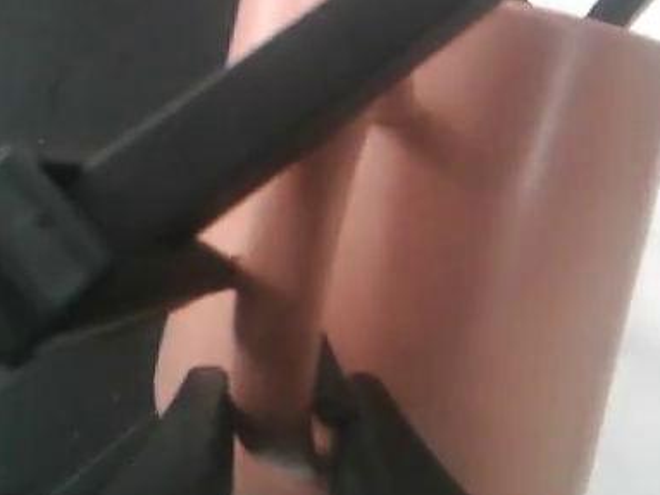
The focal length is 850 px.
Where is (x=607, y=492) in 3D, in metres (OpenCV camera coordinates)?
(0.129, 0.114, 0.405)

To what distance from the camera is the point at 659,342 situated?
435mm

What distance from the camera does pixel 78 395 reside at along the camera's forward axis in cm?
21.9

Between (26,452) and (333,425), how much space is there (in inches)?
5.10

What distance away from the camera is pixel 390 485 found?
89mm

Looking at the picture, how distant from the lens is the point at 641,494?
15.99 inches

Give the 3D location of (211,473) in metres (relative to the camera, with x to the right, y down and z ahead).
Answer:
(-0.013, 0.025, 0.094)

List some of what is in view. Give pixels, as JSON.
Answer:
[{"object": "handle", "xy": [274, 297]}]

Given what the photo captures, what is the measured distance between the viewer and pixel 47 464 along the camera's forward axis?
8.29 inches

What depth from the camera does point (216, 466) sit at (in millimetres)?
98

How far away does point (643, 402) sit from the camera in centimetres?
42.3

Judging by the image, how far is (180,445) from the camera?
0.098 meters
